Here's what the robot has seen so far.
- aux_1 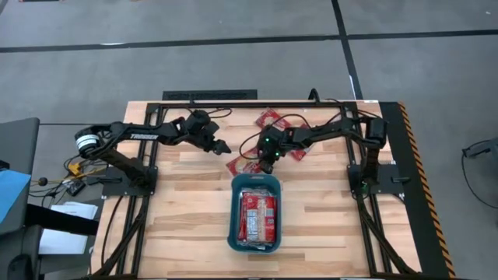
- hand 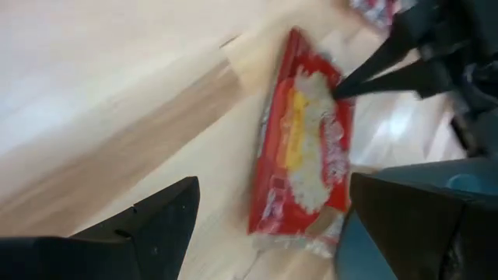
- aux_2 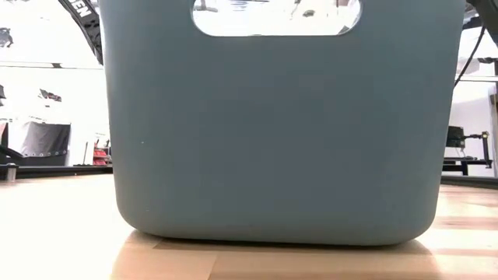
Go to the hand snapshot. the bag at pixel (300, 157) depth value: 20.4 cm
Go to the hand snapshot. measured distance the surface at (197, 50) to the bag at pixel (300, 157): 11.1 cm
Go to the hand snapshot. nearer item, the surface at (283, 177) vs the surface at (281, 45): the surface at (283, 177)
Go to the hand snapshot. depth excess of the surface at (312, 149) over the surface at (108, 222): 15.0 cm
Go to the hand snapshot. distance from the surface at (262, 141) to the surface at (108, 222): 13.9 cm
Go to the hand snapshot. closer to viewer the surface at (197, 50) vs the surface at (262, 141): the surface at (197, 50)
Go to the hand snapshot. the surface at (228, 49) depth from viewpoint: 18.3 cm
